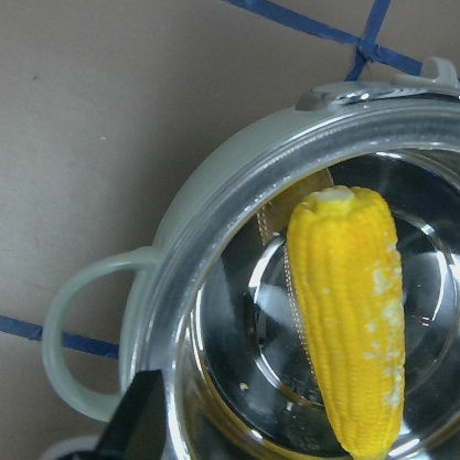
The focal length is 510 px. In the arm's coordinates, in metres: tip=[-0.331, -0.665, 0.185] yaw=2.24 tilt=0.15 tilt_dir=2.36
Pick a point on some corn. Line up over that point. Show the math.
Corn: pixel (343, 256)
Where the gripper would land: (265, 275)
Offset right in the picture ≈ 0.031 m
Offset up in the picture ≈ 0.021 m
Picture right, in the arm's axes = (cos(yaw), sin(yaw)) = (cos(2.24), sin(2.24)) = (-0.620, 0.784)
Picture up, in the arm's axes = (-sin(yaw), cos(yaw)) = (-0.784, -0.620)
Move = offset right × picture right + offset up × picture up = 0.031 × (-0.620, 0.784) + 0.021 × (-0.784, -0.620) = (-0.036, 0.011) m
Goal = tip + move = (-0.331, -0.665) + (-0.036, 0.011) = (-0.367, -0.654) m
Length of the move = √((-0.036)² + 0.011²) = 0.038 m
Already lined up (within 0.02 m)? 0.038 ≥ 0.02, so no
